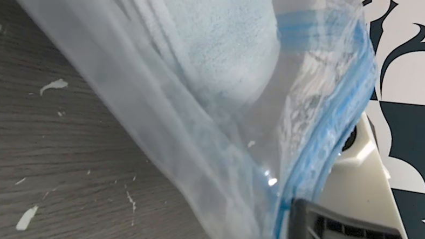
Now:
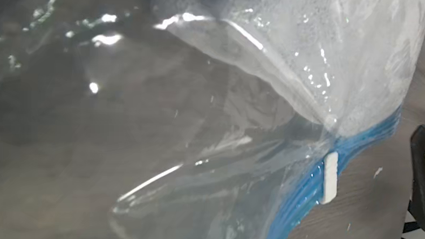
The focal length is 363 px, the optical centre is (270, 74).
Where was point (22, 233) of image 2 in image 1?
out of view
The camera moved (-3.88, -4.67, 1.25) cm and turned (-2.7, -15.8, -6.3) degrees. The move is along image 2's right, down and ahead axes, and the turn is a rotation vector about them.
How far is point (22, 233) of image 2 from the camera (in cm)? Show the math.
Same point in image 1: out of view, so can't triangulate
Estimated depth ~ 10.8 cm
